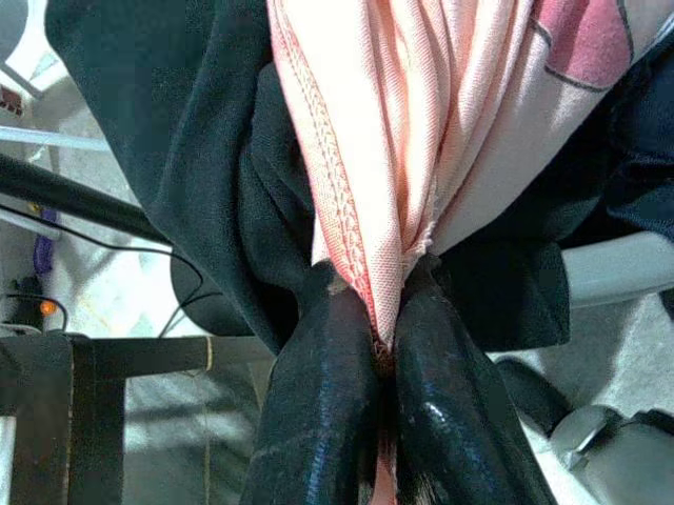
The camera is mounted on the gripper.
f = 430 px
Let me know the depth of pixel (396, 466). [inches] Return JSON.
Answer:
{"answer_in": 2.6}
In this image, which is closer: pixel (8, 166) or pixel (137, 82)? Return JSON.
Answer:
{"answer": "pixel (137, 82)"}
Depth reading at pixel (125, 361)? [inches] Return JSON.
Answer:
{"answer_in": 16.6}
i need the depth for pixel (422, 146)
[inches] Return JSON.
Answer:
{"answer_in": 2.9}
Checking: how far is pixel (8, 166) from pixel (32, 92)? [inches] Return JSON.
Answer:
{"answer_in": 31.8}
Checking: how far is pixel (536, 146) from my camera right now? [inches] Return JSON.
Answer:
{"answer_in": 4.0}
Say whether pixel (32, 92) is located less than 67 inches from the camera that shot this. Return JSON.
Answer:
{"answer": true}
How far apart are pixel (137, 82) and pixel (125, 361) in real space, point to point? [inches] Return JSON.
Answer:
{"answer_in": 14.2}
